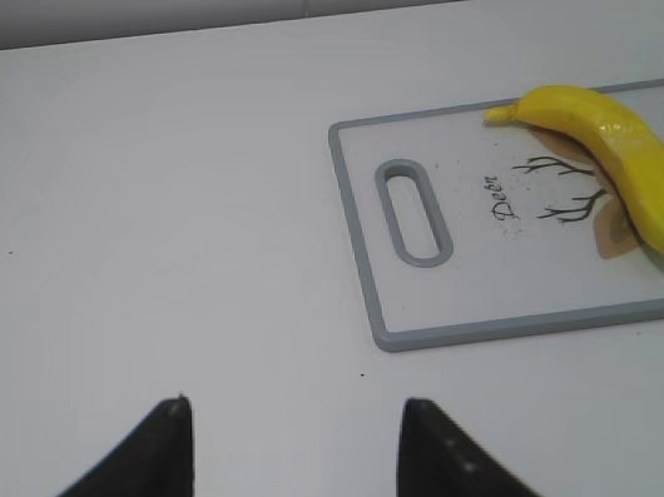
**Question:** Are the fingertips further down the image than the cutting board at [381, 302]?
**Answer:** Yes

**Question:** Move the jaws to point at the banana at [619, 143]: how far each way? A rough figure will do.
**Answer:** Right 23 cm / up 1 cm

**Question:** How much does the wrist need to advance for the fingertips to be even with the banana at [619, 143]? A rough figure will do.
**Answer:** Around 34 cm

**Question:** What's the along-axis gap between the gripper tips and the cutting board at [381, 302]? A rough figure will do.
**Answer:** Around 28 cm

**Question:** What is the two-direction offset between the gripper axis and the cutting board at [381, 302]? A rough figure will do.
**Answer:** Right 6 cm / down 8 cm

